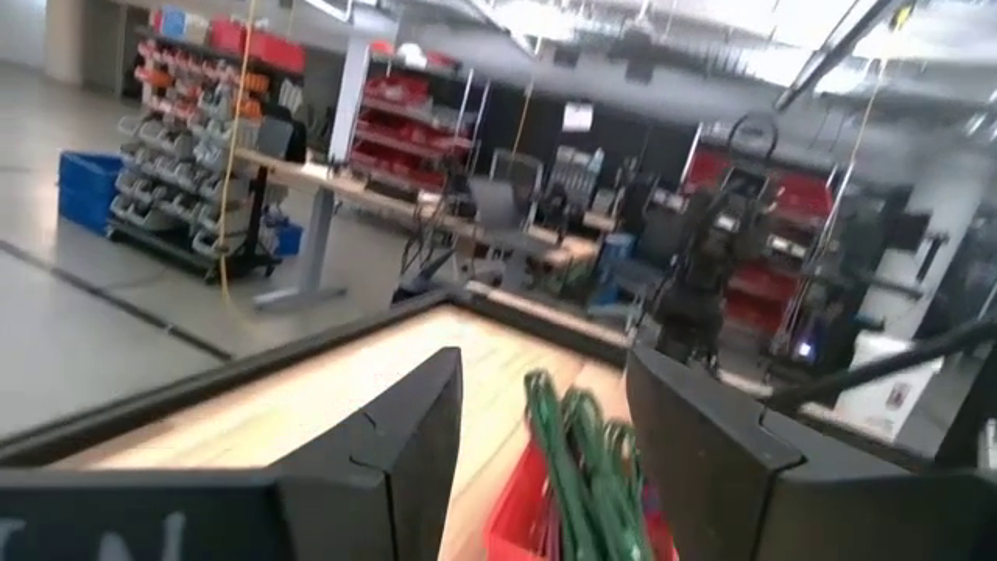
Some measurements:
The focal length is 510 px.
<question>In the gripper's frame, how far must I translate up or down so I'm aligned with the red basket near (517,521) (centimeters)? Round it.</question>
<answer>down 20</answer>
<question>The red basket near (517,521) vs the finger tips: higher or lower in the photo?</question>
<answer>lower</answer>
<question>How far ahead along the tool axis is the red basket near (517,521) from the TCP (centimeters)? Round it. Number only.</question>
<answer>16</answer>
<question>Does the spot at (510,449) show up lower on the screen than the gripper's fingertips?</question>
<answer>yes</answer>
